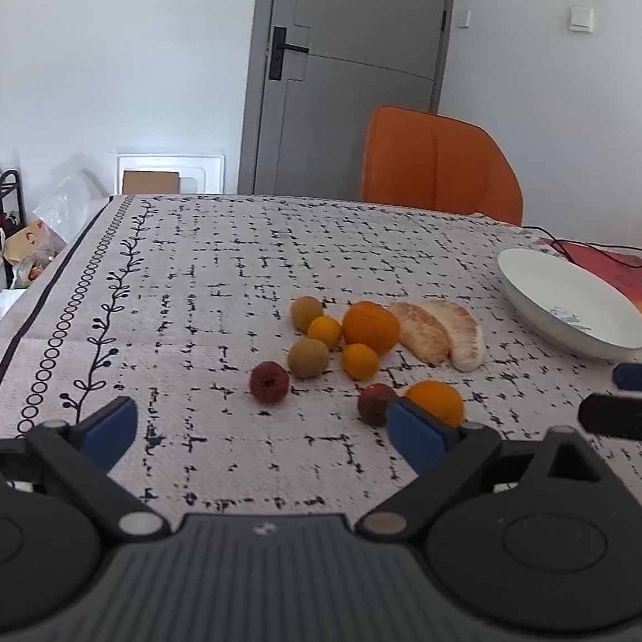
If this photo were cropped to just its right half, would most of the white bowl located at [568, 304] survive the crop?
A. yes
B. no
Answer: A
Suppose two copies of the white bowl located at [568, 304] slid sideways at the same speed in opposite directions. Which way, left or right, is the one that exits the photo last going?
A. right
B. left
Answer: B
